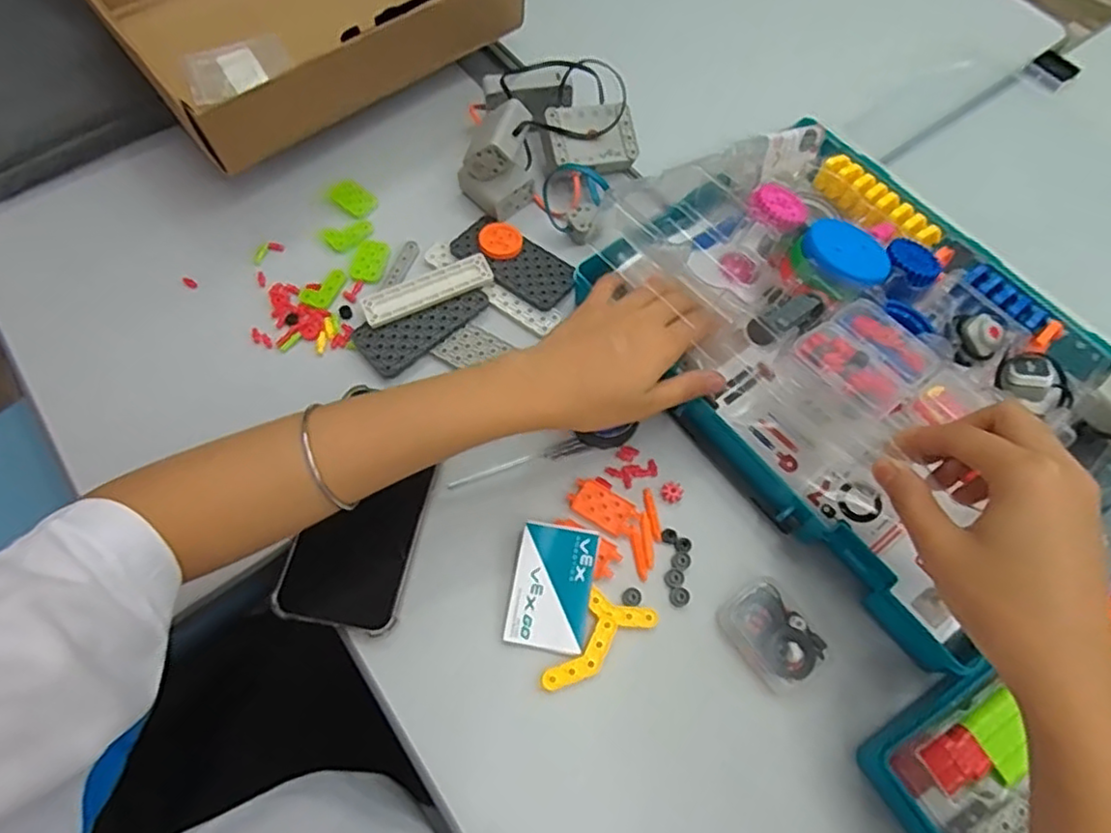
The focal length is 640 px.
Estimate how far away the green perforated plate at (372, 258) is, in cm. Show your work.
Edge pixels: (374, 239), (364, 282)
Real size ~ 3.6 cm
Apparent size = sqrt((374 - 364)**2 + (282 - 239)**2) = 44 px
Depth = focal length * real size / apparent size = 640 * 3.6 / 44 = 52.4 cm
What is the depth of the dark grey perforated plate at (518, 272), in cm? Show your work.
Edge pixels: (464, 230), (567, 294)
Real size ~ 9.8 cm
Apparent size = sqrt((567 - 464)**2 + (294 - 230)**2) = 121 px
Depth = focal length * real size / apparent size = 640 * 9.8 / 121 = 51.8 cm
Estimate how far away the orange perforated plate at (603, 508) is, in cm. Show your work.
Edge pixels: (576, 482), (636, 521)
Real size ~ 4.9 cm
Apparent size = sqrt((636 - 576)**2 + (521 - 482)**2) = 72 px
Depth = focal length * real size / apparent size = 640 * 4.9 / 72 = 43.6 cm
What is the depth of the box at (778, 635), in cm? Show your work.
Edge pixels: (735, 593), (807, 677)
Real size ~ 7.0 cm
Apparent size = sqrt((807 - 735)**2 + (677 - 593)**2) = 111 px
Depth = focal length * real size / apparent size = 640 * 7.0 / 111 = 40.4 cm
